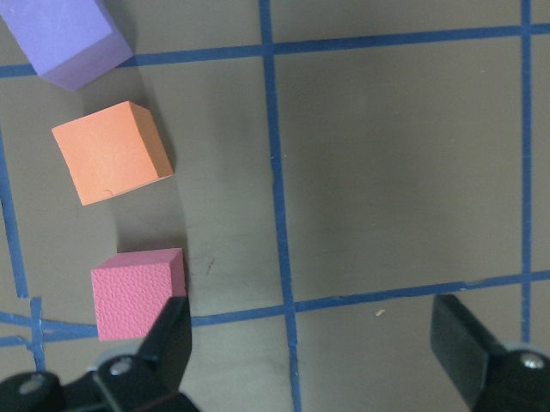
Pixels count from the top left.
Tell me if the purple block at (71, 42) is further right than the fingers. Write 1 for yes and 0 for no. 0
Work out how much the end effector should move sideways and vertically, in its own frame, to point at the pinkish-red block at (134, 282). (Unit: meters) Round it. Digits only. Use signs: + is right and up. [-0.13, -0.05]
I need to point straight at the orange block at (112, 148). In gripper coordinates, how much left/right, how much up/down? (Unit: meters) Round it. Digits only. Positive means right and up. [-0.14, 0.05]
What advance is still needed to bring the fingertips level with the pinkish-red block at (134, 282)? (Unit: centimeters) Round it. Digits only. 14
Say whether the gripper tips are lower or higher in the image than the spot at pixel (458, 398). higher
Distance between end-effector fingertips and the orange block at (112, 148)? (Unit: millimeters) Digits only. 208
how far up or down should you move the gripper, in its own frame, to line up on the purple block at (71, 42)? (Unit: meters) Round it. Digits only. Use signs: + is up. 0.13
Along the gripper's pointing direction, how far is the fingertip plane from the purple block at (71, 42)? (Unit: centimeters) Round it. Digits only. 15
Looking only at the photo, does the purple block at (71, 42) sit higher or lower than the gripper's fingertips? higher
